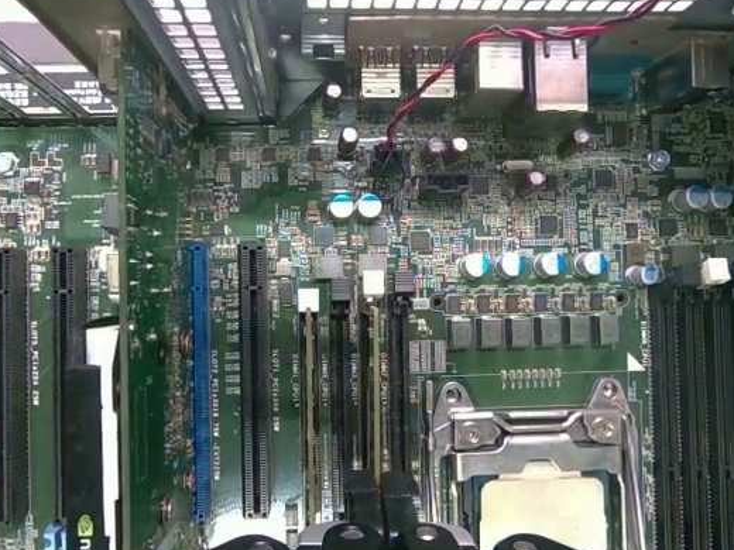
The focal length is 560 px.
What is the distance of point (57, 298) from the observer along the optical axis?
0.581ft

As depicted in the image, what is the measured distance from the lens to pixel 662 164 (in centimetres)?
20.4

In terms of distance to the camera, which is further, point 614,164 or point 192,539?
point 614,164

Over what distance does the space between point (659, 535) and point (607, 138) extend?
0.465 feet

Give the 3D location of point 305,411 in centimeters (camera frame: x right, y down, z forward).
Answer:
(-2.1, 4.6, 18.7)

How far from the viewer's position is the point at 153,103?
138mm

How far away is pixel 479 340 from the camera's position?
19.4 cm

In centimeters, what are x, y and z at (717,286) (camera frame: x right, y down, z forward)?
(11.9, 0.4, 19.3)

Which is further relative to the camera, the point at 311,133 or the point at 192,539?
the point at 311,133

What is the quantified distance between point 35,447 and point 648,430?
21.2 cm

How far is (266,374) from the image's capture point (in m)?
0.187

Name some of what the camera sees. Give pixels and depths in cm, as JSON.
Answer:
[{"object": "silver processor socket", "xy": [537, 501], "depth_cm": 18.9}]

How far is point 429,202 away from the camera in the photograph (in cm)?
19.7

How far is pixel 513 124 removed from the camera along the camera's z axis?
0.635 feet

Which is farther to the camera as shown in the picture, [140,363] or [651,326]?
[651,326]

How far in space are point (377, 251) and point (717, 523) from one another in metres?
0.154

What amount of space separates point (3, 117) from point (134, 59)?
0.284 feet

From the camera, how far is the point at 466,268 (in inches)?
7.51
